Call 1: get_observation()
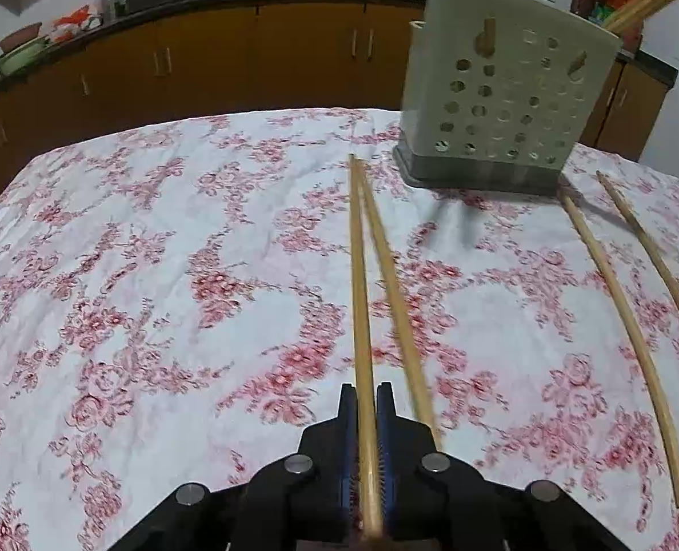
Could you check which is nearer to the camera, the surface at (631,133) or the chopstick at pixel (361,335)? the chopstick at pixel (361,335)
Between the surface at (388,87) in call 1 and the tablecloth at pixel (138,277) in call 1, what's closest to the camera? the tablecloth at pixel (138,277) in call 1
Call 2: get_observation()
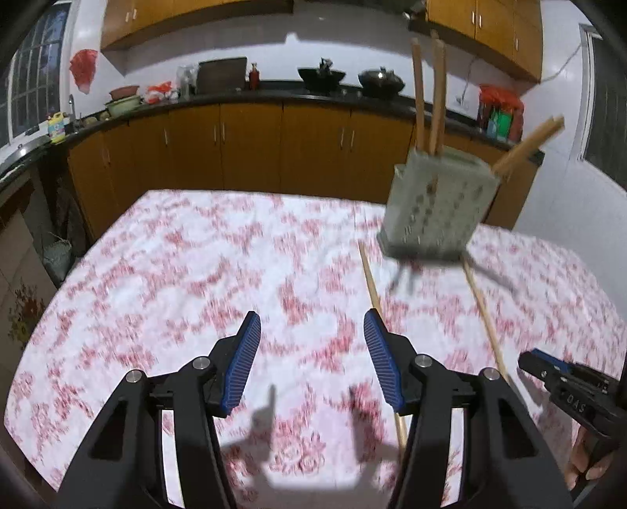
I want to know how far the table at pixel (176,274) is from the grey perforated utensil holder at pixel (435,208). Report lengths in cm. 31.6 cm
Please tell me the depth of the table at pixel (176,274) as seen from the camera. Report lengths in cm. 25.1 cm
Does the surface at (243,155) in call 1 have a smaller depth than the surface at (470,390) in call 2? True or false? false
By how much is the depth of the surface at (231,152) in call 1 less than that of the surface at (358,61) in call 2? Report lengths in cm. 112.0 cm
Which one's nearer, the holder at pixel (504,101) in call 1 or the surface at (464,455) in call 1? the surface at (464,455) in call 1
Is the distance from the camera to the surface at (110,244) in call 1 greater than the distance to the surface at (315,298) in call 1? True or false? true
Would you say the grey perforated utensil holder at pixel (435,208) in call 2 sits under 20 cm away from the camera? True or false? false
